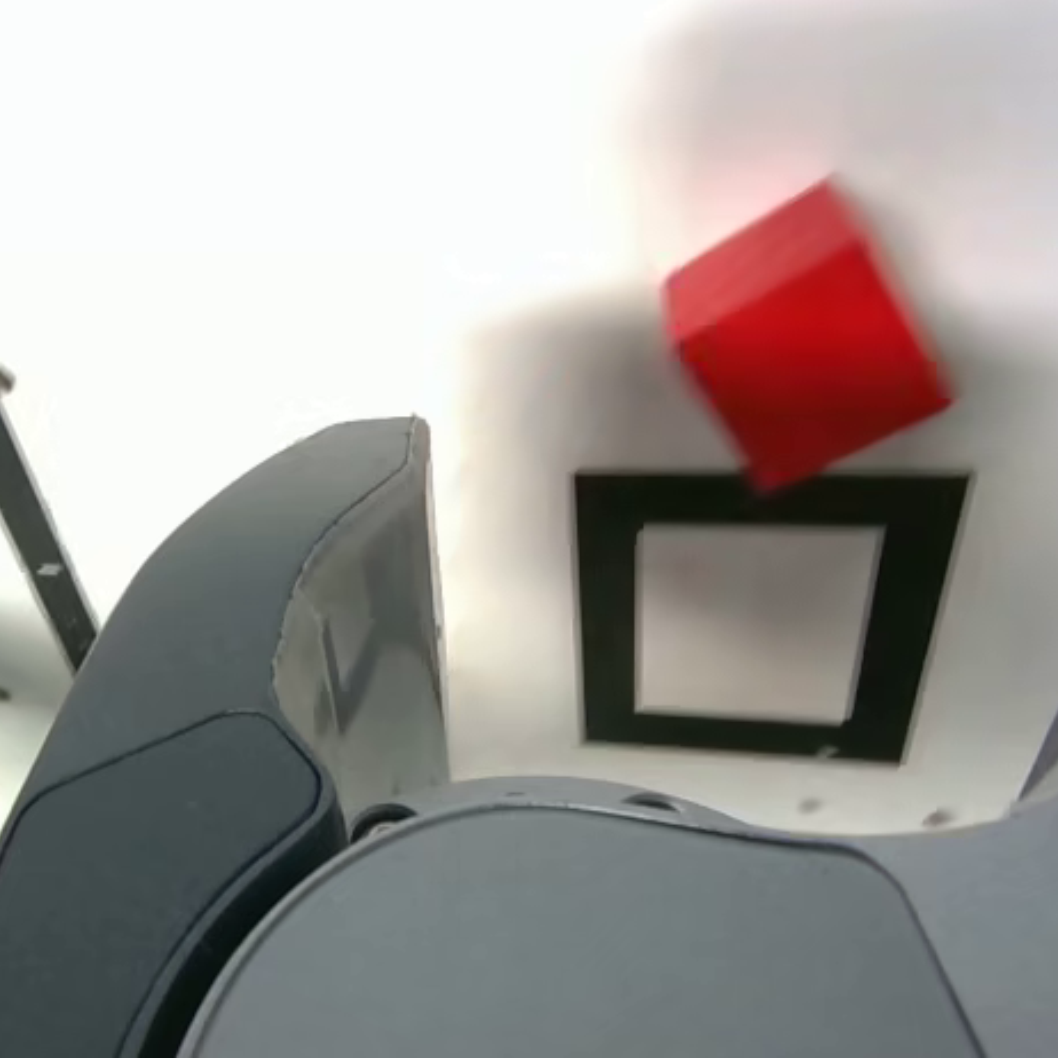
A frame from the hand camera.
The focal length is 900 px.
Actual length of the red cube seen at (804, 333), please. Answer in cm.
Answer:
5.4 centimetres
